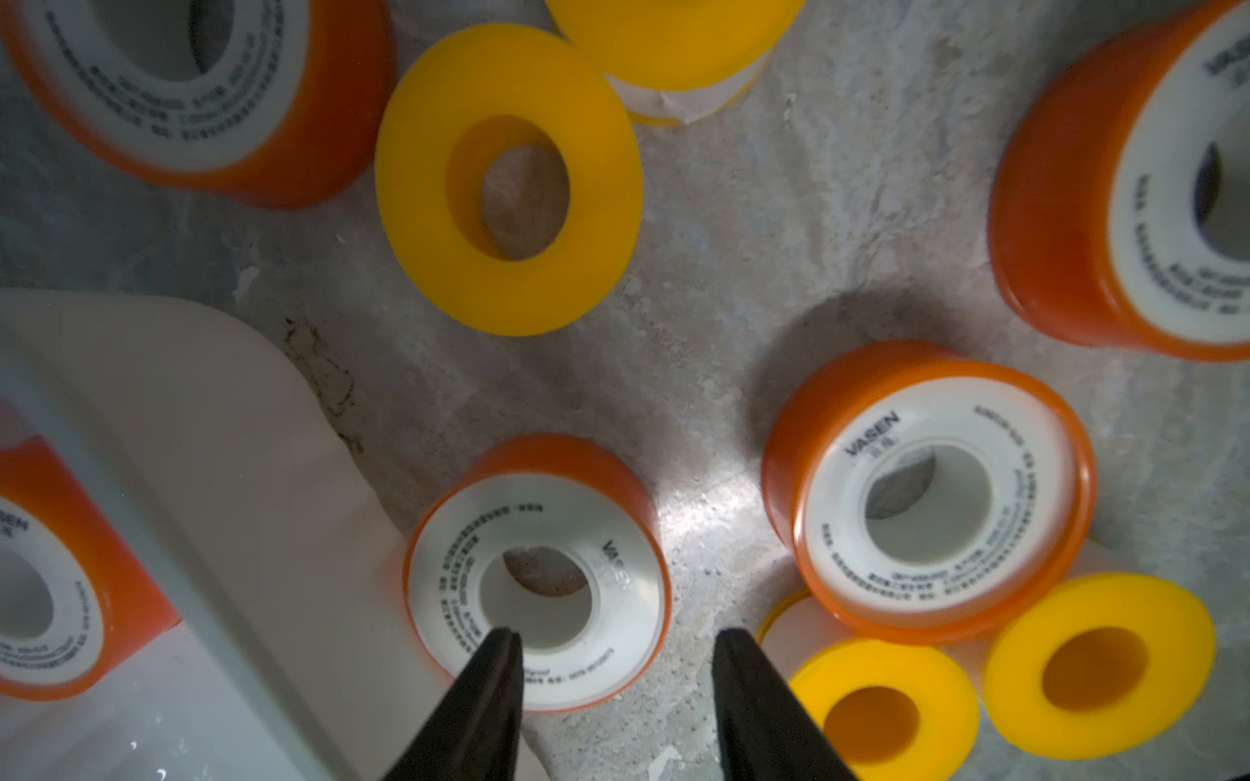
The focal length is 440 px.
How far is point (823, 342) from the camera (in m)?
0.124
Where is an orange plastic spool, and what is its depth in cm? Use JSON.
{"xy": [922, 571], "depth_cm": 11.5}
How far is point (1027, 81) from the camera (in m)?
0.106
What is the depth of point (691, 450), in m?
0.134
